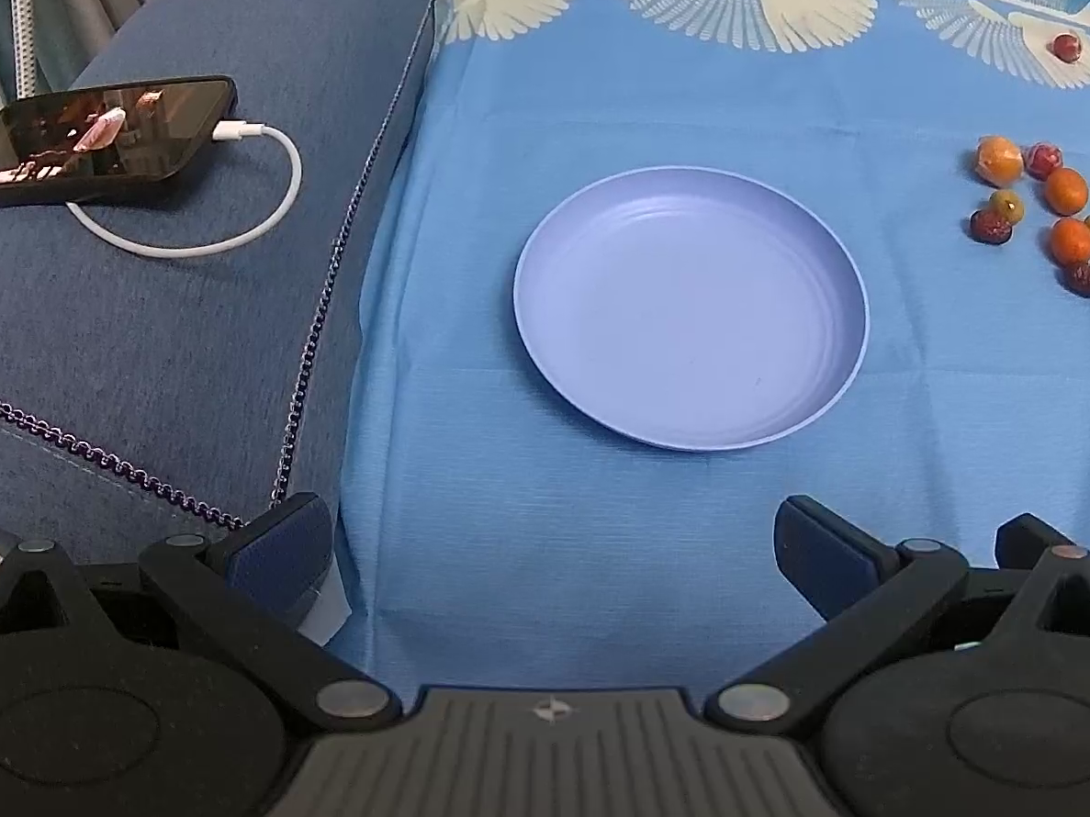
[request] If a marble started at the phone and rolled straight toward the right edge of the photo, would it cross the photo's centre line?
[reply] yes
[request] If a text caption were centered exactly between the round orange at pixel column 1064, row 187 and the phone, on which side of the caption would the round orange at pixel column 1064, row 187 be: right or left?
[reply] right
